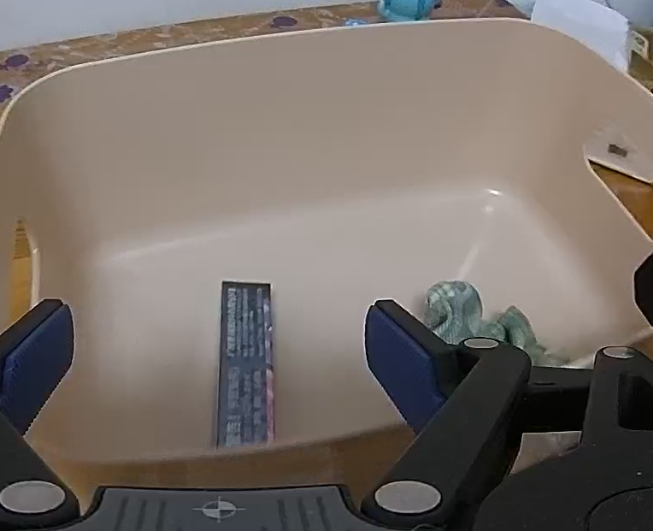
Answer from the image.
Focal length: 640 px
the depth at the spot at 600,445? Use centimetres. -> 7.4 centimetres
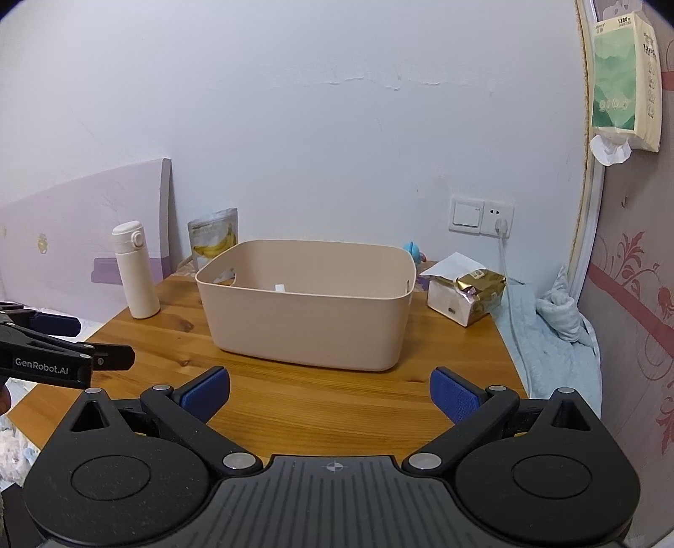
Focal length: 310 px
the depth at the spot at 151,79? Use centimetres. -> 67.2 centimetres
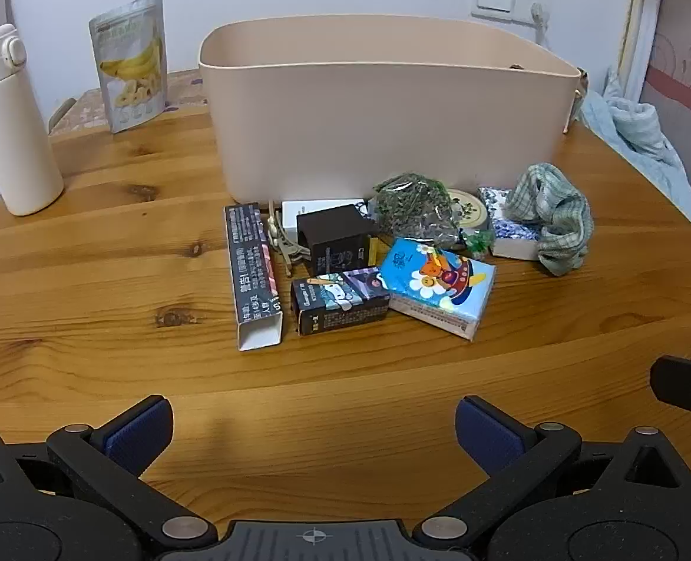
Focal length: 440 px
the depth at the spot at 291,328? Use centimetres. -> 25.0 centimetres
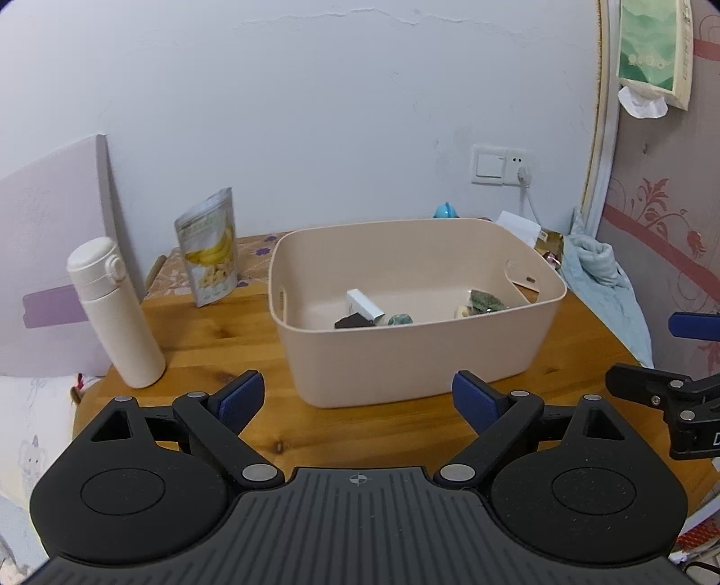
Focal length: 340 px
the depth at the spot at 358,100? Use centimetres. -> 57.8 centimetres
